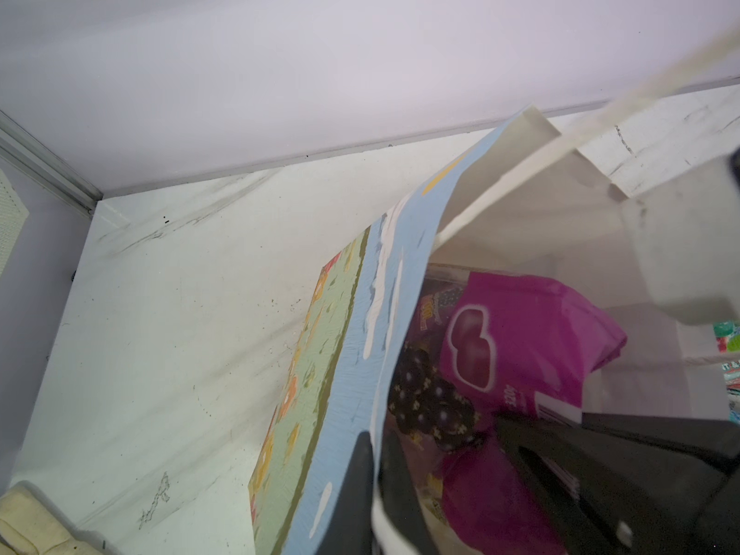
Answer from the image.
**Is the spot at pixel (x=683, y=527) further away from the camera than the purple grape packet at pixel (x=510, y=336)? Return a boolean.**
false

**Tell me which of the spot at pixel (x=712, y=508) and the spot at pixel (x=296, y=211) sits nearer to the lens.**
the spot at pixel (x=712, y=508)

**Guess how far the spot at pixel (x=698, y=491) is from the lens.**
0.078 m

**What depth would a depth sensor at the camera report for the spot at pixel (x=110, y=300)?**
0.444 m

